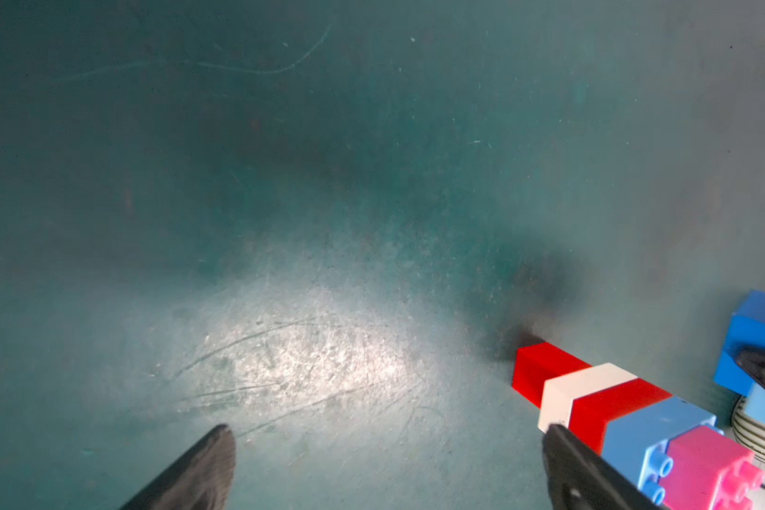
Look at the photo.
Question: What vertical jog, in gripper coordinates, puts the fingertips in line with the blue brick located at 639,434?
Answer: 5.0 centimetres down

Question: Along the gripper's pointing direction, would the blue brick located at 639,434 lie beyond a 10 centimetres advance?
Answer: no

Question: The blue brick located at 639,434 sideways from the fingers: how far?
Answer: 12.5 centimetres to the right

